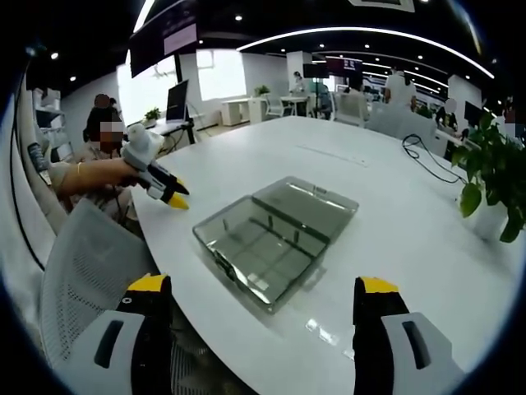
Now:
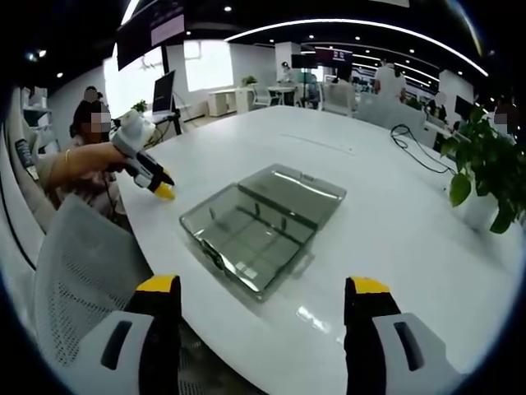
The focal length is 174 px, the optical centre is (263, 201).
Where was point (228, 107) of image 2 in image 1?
[242, 117]
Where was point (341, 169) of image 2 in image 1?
[354, 182]
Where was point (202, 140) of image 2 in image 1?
[216, 150]
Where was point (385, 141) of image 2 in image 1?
[396, 152]
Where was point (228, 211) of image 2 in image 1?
[241, 222]
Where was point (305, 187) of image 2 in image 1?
[318, 199]
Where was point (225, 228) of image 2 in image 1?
[238, 239]
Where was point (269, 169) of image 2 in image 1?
[284, 182]
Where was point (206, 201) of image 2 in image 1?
[220, 212]
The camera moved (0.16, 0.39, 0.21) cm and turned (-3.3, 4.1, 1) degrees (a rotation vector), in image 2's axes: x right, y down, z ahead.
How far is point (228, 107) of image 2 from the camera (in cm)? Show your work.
In image 1: (242, 117)
Lens distortion: too large to triangulate
Estimated depth: about 428.9 cm
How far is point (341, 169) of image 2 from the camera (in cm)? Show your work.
In image 1: (354, 182)
Lens distortion: too large to triangulate
Estimated depth: about 40.2 cm
